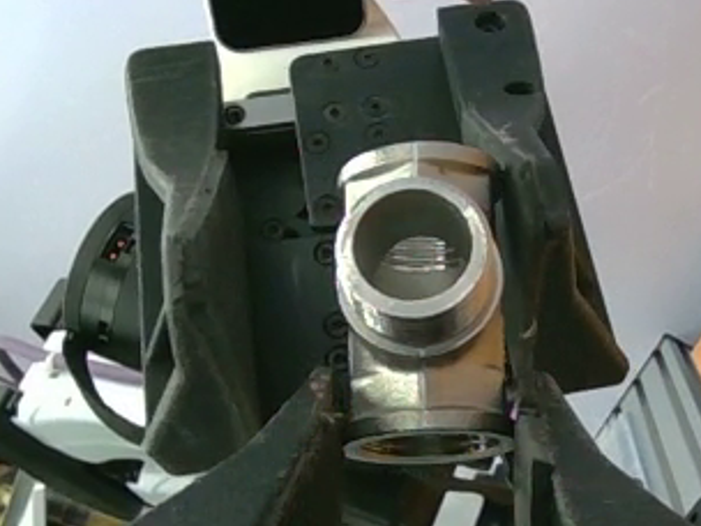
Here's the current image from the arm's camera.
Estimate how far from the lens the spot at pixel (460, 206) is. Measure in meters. 0.128 m
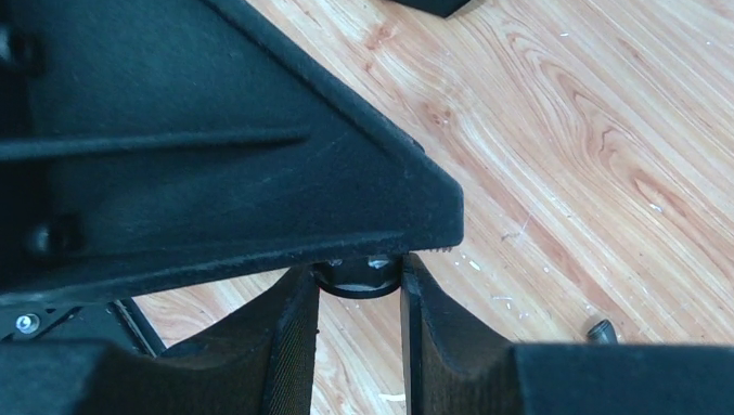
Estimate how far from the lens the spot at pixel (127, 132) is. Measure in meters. 0.079 m
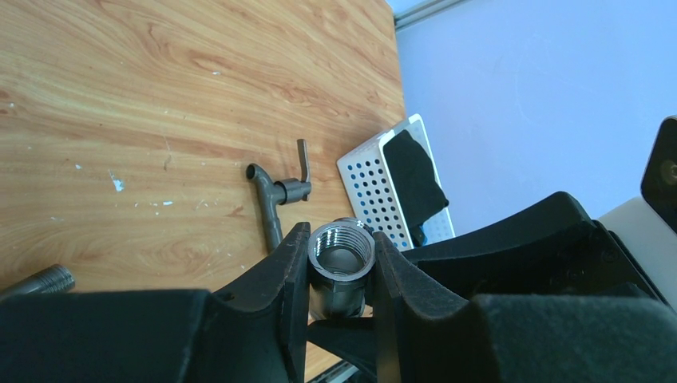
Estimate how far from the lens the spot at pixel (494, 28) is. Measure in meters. 0.782 m
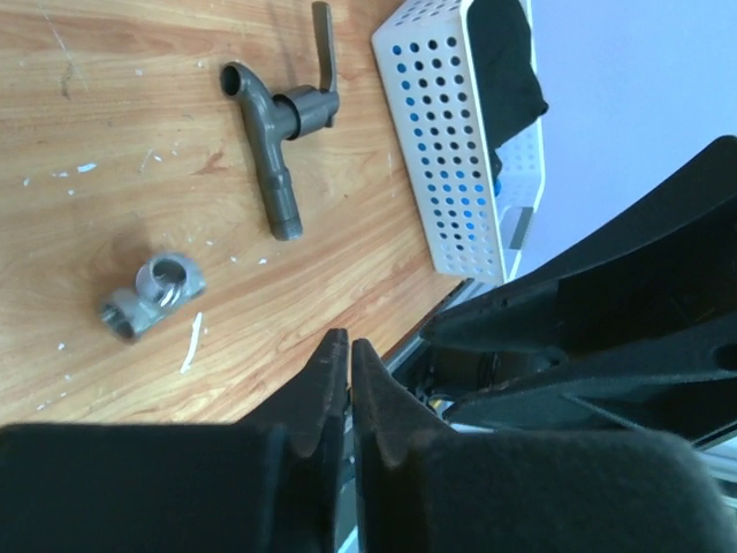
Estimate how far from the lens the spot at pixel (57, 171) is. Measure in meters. 0.201 m
